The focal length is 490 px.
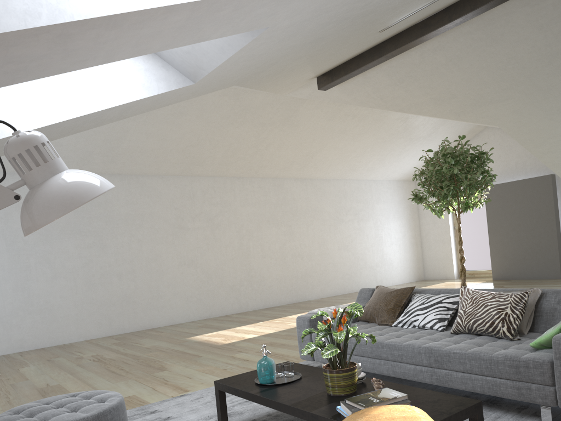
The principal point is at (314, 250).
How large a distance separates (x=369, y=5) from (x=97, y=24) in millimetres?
2318

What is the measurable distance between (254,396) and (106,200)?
6664 millimetres

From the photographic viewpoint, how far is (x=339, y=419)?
7.39 ft

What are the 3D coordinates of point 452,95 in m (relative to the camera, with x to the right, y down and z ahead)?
(2.00, -2.26, 7.05)

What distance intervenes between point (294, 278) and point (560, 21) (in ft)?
23.0

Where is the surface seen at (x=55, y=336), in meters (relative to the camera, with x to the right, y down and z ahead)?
(-4.14, 1.36, 7.77)

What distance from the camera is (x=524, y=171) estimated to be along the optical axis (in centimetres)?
1112

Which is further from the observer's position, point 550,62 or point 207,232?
point 207,232

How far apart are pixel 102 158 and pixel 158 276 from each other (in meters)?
2.26

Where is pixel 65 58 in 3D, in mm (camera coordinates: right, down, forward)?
(-1035, -798, 2023)

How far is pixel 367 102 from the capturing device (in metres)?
7.69

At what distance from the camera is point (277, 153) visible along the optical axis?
9658 millimetres

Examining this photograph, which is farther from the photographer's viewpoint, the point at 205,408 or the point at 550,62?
the point at 550,62

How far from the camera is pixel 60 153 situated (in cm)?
748

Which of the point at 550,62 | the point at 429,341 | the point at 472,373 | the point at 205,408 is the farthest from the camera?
the point at 550,62

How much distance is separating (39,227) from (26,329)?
8001mm

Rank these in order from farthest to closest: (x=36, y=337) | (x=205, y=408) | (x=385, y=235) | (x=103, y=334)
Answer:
(x=385, y=235) → (x=103, y=334) → (x=36, y=337) → (x=205, y=408)

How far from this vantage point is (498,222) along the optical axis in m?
11.4

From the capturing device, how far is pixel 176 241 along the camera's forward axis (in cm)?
912

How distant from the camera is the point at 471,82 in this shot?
6.67 m

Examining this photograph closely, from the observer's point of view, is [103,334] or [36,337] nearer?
[36,337]

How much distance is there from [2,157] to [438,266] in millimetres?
10139

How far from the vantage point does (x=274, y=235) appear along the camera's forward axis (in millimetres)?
10507
